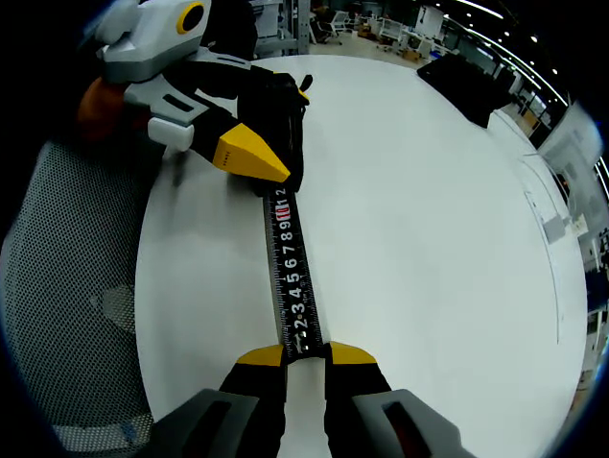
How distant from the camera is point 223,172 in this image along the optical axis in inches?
7.10

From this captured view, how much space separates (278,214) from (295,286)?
51mm

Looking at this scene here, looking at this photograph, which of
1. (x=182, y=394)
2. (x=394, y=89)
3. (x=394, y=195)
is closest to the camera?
(x=182, y=394)

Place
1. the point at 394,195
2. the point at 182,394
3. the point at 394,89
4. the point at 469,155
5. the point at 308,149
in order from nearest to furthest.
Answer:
the point at 182,394 < the point at 394,195 < the point at 308,149 < the point at 469,155 < the point at 394,89

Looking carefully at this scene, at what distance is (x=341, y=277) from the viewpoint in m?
0.140

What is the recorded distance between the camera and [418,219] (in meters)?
0.163

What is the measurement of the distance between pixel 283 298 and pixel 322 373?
0.061m

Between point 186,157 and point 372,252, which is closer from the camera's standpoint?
point 372,252

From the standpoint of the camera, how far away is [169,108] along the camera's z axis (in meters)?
0.095

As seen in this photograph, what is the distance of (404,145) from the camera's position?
0.205 meters

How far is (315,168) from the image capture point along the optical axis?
182mm

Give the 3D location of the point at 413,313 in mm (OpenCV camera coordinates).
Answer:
(83, 62, 128)

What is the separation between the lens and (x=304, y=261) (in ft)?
0.399

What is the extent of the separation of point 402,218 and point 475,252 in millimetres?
93

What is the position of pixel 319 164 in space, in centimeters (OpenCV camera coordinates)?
(1.4, -6.0, 18.4)

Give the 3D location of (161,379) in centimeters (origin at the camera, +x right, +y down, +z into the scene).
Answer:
(-11.5, 11.7, 9.7)

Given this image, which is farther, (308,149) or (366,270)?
(308,149)

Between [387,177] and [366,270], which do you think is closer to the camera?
[366,270]

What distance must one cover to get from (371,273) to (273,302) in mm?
74

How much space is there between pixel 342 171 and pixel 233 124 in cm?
10.6

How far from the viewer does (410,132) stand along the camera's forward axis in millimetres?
220

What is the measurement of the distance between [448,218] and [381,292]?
0.108 meters

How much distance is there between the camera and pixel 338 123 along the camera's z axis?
215mm
